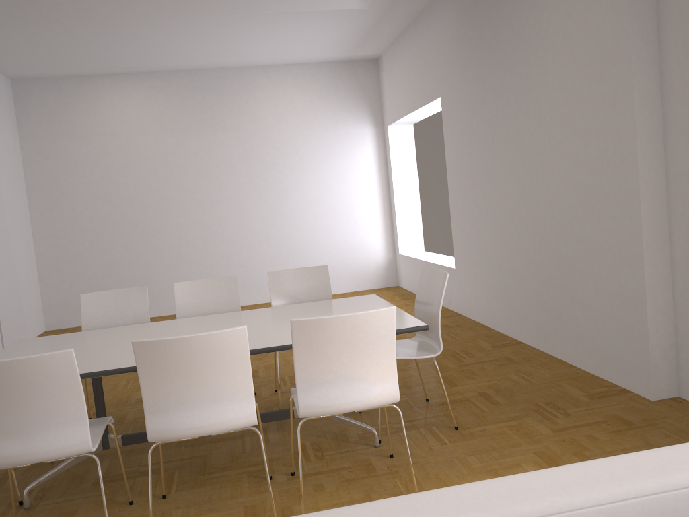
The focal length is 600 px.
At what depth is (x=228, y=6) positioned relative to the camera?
559 centimetres

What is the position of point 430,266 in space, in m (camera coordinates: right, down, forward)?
(1.11, 0.26, 7.65)

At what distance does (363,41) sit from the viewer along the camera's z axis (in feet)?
26.2

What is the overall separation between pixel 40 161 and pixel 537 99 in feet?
22.3

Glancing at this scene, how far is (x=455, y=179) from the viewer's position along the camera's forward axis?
6478 millimetres

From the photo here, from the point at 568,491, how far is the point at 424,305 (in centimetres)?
278

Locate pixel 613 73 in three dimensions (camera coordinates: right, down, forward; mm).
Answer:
(1669, -1074, 3705)

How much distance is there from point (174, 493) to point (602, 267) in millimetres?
3013

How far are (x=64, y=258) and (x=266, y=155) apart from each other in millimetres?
3213

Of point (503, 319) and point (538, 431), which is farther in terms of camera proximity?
point (503, 319)

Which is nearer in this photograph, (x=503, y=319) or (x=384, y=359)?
(x=384, y=359)

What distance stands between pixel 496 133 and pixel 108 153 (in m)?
5.62

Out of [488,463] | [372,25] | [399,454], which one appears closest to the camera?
[488,463]

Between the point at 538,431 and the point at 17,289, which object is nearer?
the point at 538,431

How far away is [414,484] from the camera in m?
2.79

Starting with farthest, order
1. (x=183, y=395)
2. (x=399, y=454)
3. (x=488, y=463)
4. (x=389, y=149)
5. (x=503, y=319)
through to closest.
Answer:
(x=389, y=149), (x=503, y=319), (x=399, y=454), (x=488, y=463), (x=183, y=395)

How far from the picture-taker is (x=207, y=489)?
10.1 ft

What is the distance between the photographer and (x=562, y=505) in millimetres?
1044

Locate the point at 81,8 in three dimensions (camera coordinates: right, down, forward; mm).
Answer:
(-2320, -2097, 5267)

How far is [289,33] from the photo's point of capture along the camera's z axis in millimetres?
7301

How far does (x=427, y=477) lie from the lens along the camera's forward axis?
2983mm

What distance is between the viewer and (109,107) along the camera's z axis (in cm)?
842

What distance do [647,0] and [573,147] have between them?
1036 mm
